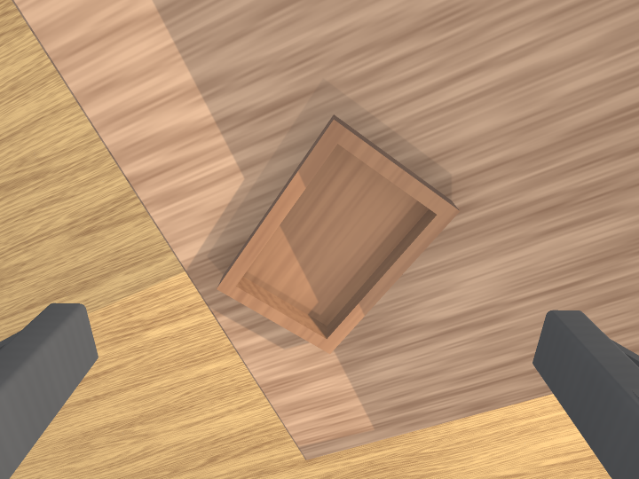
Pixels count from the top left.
<question>Is point <399, 145> to the gripper's left or to its right? Tell me briefly.</question>
<answer>Should be right.</answer>
<question>What left/right and up/down correction puts point <460, 144> dead ahead of the jaws? Answer in a sentence.</question>
<answer>That's 6.3 cm right and 2.1 cm up.</answer>
<question>Please tell me how far I should go up or down in the end effector's frame to center on point <399, 145>. Tell me briefly.</question>
<answer>Approximately 2.1 cm up.</answer>
<question>Along the gripper's pointing direction, how far is the fingertip plane from the tray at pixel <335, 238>? Tell me briefly.</question>
<answer>Something like 10.7 cm.</answer>
<question>Up or down in the image to point at point <589, 110>? Tell me briefly.</question>
<answer>Up from the camera's view.</answer>
<question>Report the distance point <460, 144> lies ahead of the fingertips along the gripper's heading. Tell me briefly.</question>
<answer>10.8 cm or so.</answer>
